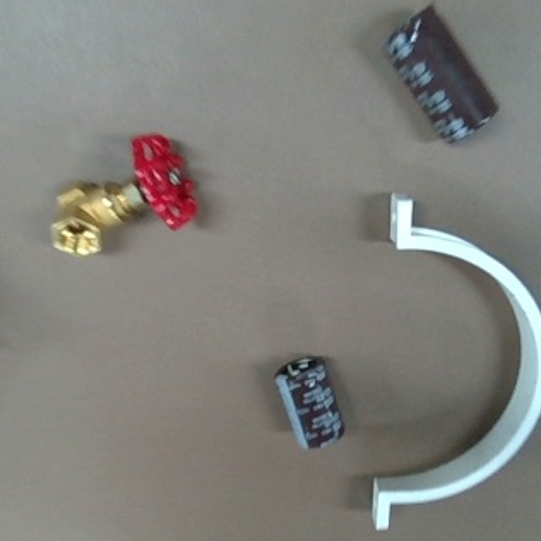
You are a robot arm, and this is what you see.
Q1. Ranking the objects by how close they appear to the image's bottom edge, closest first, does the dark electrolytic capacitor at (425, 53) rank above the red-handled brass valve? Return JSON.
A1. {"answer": "no"}

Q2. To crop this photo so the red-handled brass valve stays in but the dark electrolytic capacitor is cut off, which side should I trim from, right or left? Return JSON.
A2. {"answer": "right"}

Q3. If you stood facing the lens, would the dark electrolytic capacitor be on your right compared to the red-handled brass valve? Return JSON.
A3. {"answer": "no"}

